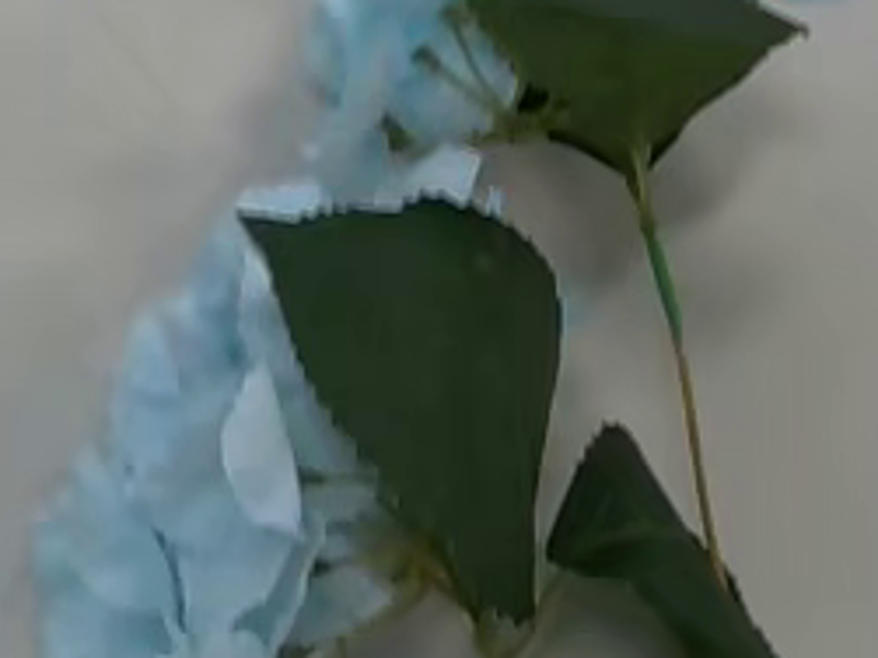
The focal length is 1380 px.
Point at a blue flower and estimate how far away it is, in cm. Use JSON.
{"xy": [215, 537], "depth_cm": 26.1}
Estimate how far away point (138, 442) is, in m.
0.28
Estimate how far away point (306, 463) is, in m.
0.27
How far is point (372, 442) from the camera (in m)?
0.25
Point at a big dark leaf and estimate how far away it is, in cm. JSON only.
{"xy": [439, 348], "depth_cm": 27.2}
